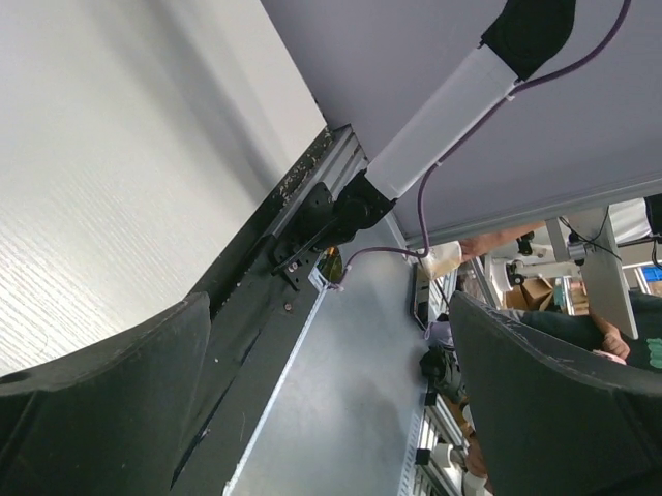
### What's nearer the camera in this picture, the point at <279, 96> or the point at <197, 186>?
The point at <197, 186>.

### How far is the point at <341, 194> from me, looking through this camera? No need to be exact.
532 millimetres.

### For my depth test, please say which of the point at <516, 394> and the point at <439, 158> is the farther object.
The point at <439, 158>.

